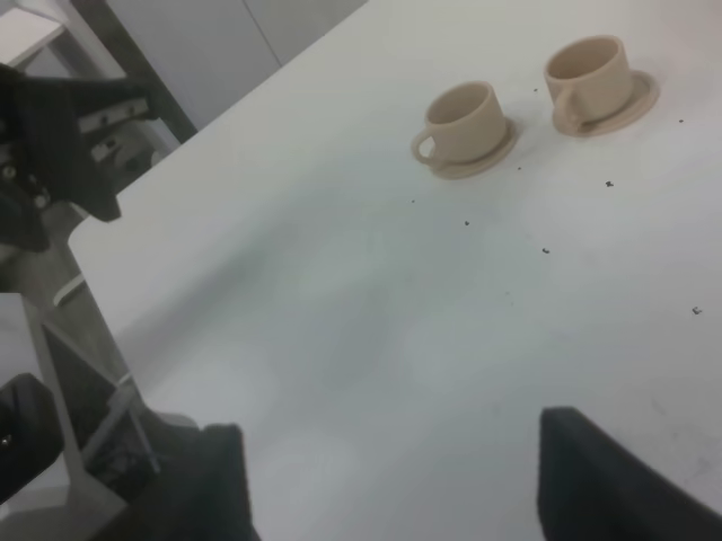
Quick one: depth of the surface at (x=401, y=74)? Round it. Approximately 27 inches.
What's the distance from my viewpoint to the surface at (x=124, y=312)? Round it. Approximately 24 inches.
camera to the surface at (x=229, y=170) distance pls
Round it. Approximately 28 inches.
